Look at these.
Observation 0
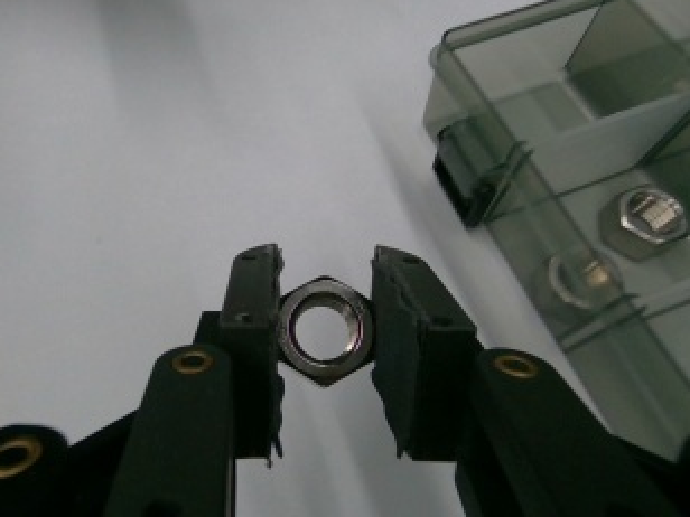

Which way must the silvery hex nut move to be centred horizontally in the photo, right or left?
Left
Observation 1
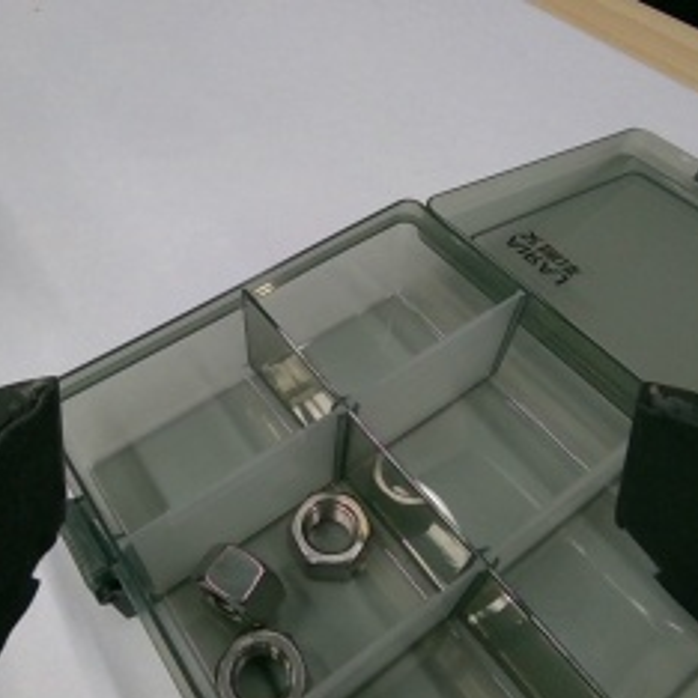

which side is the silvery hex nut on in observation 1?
Left
